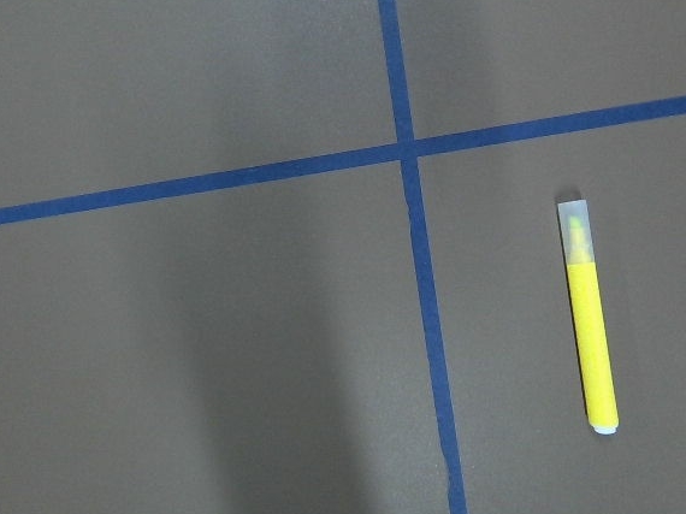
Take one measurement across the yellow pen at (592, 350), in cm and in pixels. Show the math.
Physical size ≈ 13.3 cm
Opposite edges: (571, 201), (605, 433)
Size in the image = √((605 - 571)² + (433 - 201)²) = 234 px
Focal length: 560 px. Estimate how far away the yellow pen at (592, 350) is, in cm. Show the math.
Depth = focal length × physical size / size in the image = 560 × 13.3 / 234 = 31.8 cm
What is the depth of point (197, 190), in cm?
33.9
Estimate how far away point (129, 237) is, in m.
0.344
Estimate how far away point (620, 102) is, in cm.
31.7
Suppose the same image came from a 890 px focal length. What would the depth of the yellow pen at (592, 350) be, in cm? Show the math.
Depth = focal length × physical size / size in the image = 890 × 13.3 / 234 = 50.6 cm
